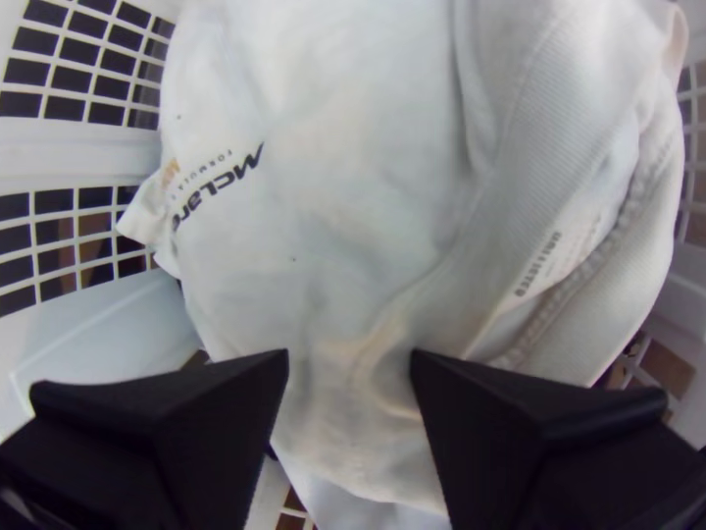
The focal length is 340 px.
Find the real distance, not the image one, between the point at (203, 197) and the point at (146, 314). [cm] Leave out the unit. 16.3
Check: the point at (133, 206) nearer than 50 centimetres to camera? yes
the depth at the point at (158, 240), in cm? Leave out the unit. 24.9
